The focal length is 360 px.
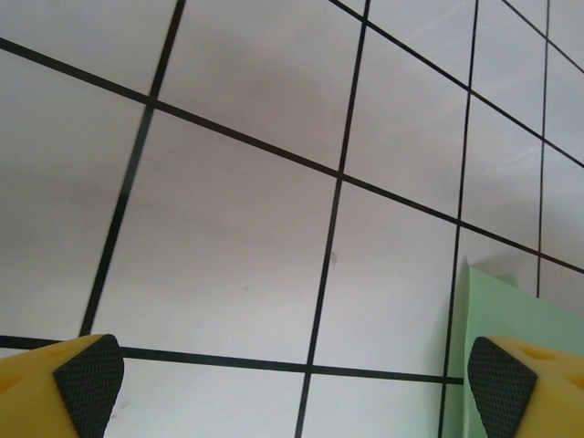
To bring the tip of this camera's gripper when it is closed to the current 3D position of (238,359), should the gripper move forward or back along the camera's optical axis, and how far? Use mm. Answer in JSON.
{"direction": "forward", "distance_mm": 65}

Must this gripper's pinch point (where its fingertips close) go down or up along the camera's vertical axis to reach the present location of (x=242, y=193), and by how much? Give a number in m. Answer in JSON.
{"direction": "up", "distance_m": 0.047}

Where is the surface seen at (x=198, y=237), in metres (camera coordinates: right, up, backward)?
(-0.039, -0.007, -0.155)

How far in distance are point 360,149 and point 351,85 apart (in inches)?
1.47

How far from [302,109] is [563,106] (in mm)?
286

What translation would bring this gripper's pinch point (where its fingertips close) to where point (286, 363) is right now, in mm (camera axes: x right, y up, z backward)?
(-3, -33, -75)

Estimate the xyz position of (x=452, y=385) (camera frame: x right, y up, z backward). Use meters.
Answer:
(0.100, -0.102, -0.222)

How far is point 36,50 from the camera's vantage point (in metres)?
0.133

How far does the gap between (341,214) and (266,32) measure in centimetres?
10.1

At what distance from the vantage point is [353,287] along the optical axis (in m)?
0.192

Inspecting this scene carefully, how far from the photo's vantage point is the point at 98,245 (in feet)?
0.447

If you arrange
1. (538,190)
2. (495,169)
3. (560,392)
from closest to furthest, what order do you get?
(560,392), (495,169), (538,190)

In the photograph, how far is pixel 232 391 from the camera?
155 millimetres

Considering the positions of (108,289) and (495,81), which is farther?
(495,81)

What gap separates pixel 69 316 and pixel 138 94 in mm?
91

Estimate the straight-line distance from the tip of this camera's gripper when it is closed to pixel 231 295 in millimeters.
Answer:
71

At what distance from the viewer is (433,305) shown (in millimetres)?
221

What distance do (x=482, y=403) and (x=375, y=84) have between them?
0.586 feet

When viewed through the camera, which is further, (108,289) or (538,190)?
(538,190)

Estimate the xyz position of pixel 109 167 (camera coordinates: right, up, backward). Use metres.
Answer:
(-0.071, 0.021, -0.141)

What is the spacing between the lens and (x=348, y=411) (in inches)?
7.21

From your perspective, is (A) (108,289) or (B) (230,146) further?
(B) (230,146)

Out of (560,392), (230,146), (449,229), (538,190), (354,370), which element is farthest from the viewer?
(538,190)

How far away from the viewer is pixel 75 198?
13.4 centimetres

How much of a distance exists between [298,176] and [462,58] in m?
0.172

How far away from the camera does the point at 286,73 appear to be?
185mm

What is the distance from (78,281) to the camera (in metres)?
0.132
